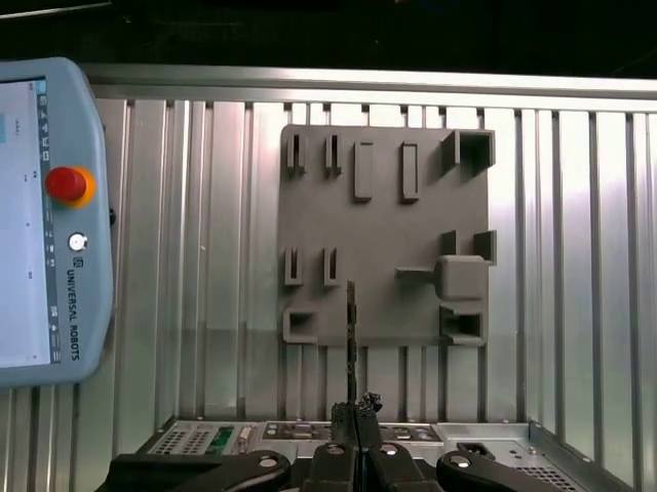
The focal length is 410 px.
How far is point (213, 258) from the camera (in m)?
0.402
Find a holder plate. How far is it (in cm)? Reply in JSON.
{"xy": [389, 215], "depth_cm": 40.2}
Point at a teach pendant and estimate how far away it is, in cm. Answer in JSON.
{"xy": [42, 227], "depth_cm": 36.2}
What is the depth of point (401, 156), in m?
0.403
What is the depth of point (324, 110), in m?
0.417
